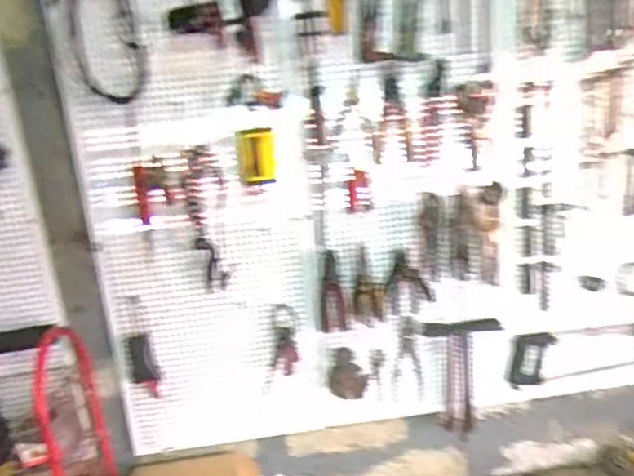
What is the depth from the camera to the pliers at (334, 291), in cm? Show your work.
Opposite edges: (329, 249), (334, 331)
Actual span parallel to the image plane ~ 20.7 cm
Apparent span = sqrt((334 - 329)**2 + (331 - 249)**2) = 82 px
Focal length ~ 580 px
Distance = focal length * actual span / apparent span = 580 * 20.7 / 82 = 146.4 cm
